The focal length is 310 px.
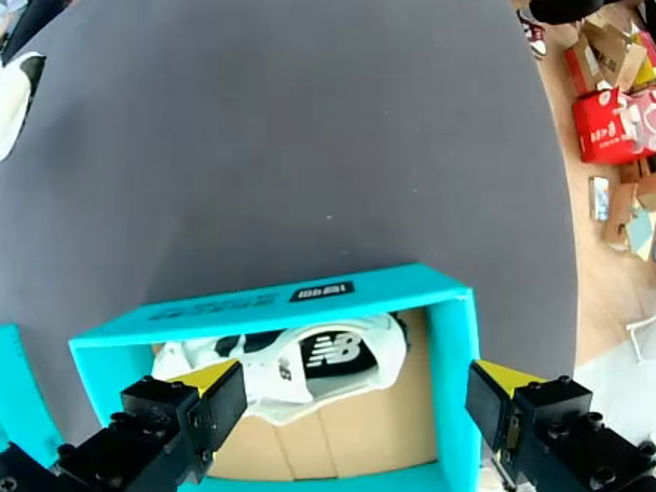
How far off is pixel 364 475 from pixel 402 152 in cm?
43.4

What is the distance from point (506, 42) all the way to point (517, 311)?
37.5 centimetres

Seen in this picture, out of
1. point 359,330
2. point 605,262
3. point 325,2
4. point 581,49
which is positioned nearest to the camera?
point 359,330

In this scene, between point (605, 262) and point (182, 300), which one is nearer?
point (182, 300)

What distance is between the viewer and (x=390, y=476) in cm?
34.4

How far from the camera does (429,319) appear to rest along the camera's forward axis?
33.4cm

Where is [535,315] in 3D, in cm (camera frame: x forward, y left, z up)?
(34.0, -27.2, -9.3)

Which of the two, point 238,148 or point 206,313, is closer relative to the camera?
point 206,313

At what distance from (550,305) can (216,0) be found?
0.639 metres

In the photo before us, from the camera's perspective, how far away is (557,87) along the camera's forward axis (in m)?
0.999

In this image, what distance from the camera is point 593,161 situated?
0.958 metres

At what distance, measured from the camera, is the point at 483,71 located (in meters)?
0.323

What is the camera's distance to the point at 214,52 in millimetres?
335

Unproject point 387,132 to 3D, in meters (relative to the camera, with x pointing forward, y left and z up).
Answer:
(0.335, -0.066, 0.130)

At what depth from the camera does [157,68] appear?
1.113 feet

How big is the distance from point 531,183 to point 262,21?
411mm

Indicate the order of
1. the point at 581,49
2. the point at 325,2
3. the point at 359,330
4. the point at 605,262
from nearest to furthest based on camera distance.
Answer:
the point at 359,330 < the point at 325,2 < the point at 581,49 < the point at 605,262

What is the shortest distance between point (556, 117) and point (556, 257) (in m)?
1.130

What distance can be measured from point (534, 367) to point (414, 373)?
18.3 cm

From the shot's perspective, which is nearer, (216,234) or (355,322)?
(355,322)

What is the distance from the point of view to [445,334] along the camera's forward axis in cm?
27.1

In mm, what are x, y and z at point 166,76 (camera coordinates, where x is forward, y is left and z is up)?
(340, 226, 229)

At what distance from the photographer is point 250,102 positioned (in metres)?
0.338
